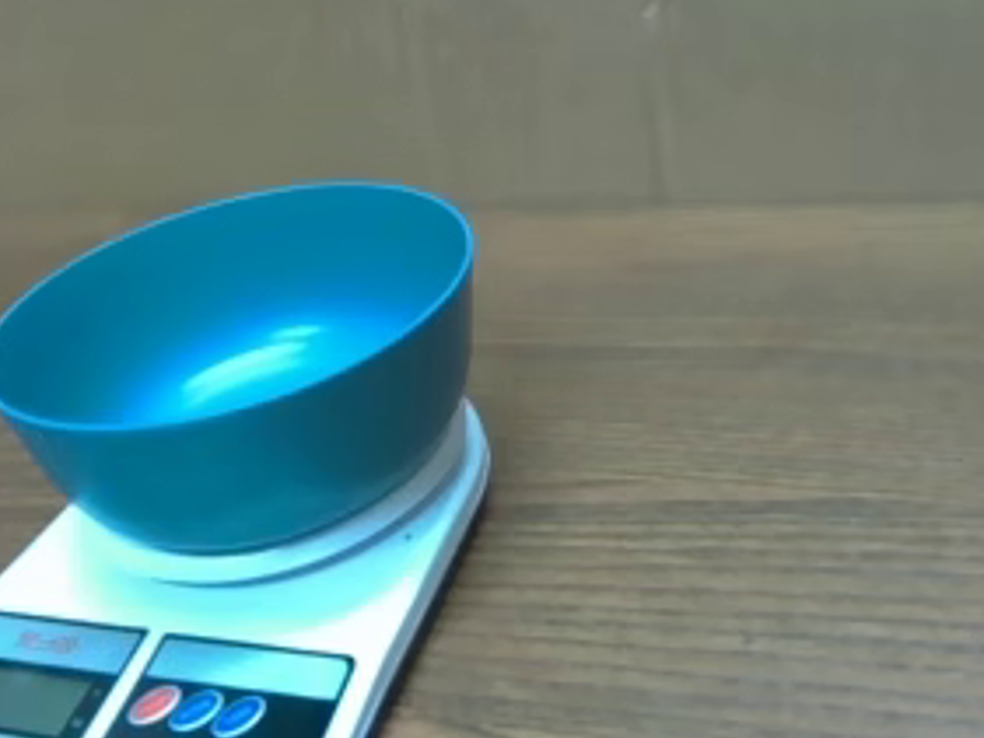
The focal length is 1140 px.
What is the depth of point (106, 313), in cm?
43.4
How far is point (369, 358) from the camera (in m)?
0.33
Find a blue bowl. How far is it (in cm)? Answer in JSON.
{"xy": [222, 375], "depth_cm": 45.6}
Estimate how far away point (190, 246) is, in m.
0.45
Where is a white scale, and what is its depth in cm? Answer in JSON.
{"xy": [176, 676], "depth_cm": 33.9}
